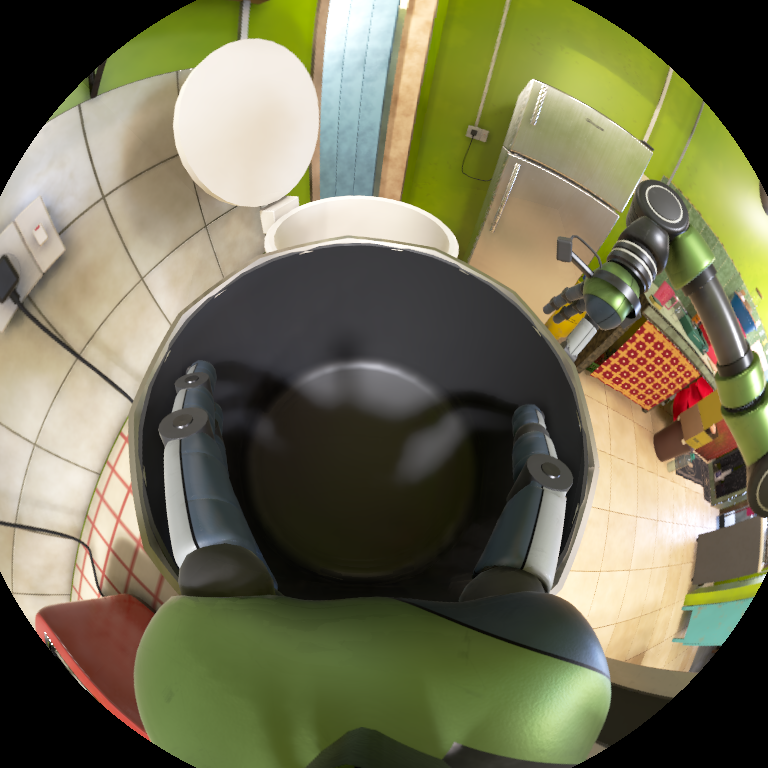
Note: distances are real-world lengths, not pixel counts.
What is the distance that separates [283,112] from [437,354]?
0.376 meters

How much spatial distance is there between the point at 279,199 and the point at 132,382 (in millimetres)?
377

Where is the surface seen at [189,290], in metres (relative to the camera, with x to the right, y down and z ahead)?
(-0.351, -0.169, 0.351)

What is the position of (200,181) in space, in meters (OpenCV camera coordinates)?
(-0.186, -0.206, 0.155)

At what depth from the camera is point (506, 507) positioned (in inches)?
2.70

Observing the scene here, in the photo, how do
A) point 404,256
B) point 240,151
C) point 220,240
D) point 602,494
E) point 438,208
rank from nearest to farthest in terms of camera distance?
point 404,256, point 240,151, point 220,240, point 602,494, point 438,208

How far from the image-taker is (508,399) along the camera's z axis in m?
0.161

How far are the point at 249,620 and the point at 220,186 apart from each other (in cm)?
33.5

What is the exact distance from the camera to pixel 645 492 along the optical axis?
108.7 centimetres

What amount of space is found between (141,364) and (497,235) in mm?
1308

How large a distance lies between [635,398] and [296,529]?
237.8cm

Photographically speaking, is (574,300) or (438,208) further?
(438,208)

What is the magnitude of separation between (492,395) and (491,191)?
130.0 centimetres

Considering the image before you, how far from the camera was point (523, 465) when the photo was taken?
0.085 metres

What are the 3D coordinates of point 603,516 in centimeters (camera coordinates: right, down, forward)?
(133.5, 80.6, 101.2)

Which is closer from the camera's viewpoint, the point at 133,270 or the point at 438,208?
the point at 133,270

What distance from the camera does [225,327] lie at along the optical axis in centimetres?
12.7

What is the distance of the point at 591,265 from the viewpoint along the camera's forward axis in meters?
1.319

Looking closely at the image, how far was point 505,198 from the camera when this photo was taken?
2.490ft

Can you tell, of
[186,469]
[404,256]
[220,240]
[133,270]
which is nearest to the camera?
[186,469]

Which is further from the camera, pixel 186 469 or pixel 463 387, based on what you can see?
pixel 463 387

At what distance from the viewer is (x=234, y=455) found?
0.536 ft

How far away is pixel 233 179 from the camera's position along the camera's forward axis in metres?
0.191
